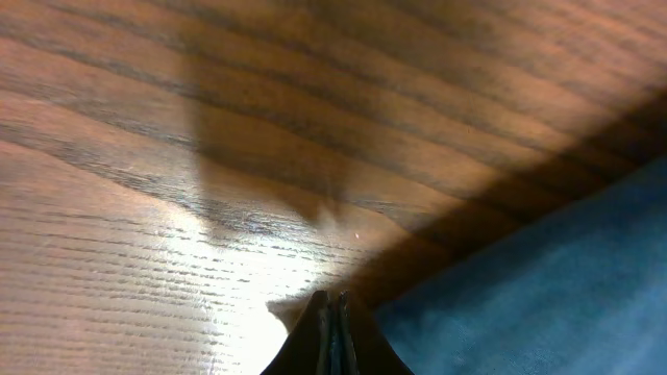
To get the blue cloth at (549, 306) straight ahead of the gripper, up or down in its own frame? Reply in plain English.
Shift down.
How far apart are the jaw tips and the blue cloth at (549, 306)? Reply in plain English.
Roughly 8.5cm.
